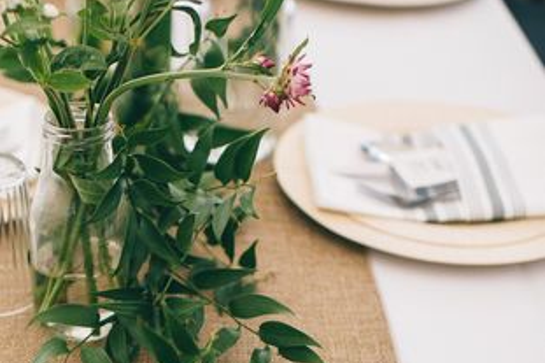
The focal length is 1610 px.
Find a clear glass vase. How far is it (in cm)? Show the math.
Pixel: (76, 216)
Edges: (69, 337), (81, 107)
Size in pixels = sqrt((81 - 69)^2 + (337 - 107)^2) = 230 px
Physical size ≈ 18.0 cm
Depth = focal length * physical size / size in pixels = 1610 * 18.0 / 230 = 126.0 cm
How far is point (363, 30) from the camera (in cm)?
178.3
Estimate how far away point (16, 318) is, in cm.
134.5
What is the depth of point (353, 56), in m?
1.725
